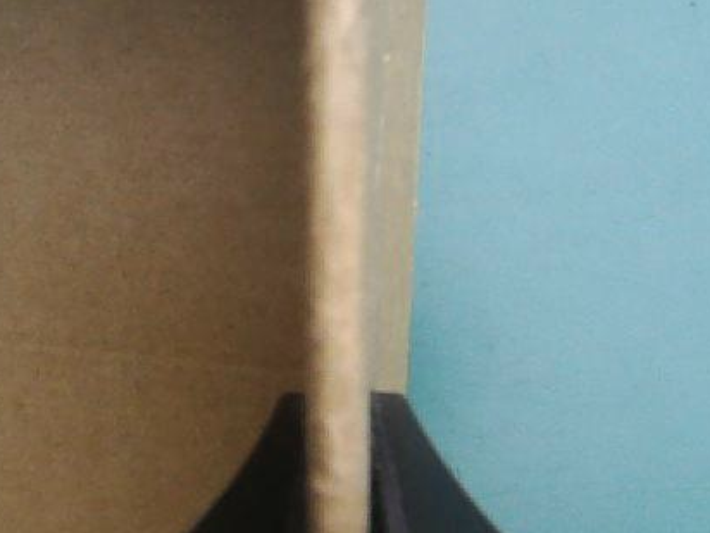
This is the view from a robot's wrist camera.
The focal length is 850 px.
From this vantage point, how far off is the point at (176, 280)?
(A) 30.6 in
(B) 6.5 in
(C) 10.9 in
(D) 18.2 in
B
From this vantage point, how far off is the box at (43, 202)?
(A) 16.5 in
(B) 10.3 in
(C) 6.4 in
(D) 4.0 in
C
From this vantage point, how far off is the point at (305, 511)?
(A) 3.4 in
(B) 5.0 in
A
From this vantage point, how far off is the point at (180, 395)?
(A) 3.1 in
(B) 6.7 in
B
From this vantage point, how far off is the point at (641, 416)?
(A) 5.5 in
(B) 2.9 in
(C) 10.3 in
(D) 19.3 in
C
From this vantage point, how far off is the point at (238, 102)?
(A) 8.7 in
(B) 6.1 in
B
